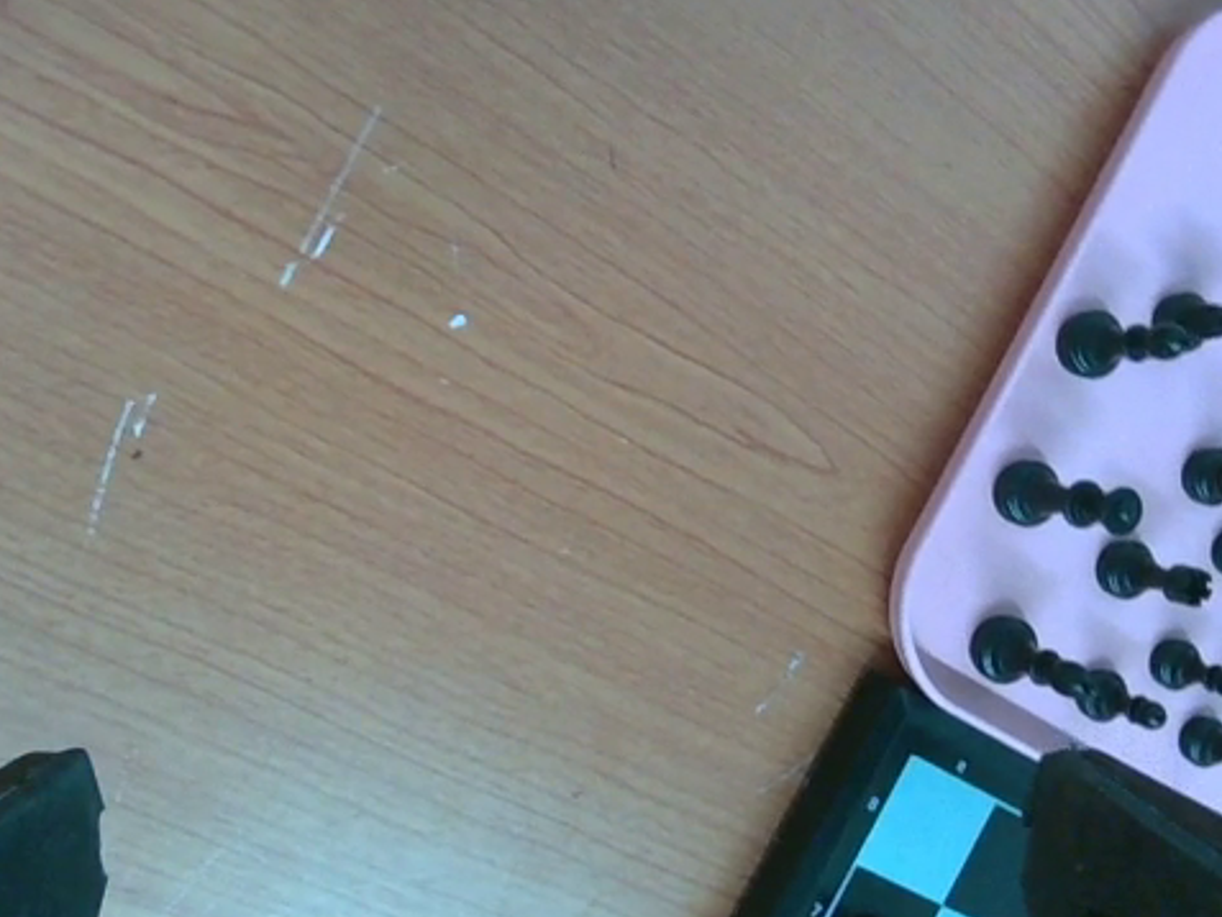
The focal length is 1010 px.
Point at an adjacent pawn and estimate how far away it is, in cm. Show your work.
Pixel: (1031, 493)
Edges: (995, 489), (1140, 504)
Span in pixels = sqrt((1140 - 995)**2 + (504 - 489)**2) = 146 px
Actual span ~ 3.8 cm
Depth = focal length * actual span / span in pixels = 1010 * 3.8 / 146 = 26.3 cm
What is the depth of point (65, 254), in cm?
21.1
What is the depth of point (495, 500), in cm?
24.2
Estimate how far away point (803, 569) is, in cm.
26.7
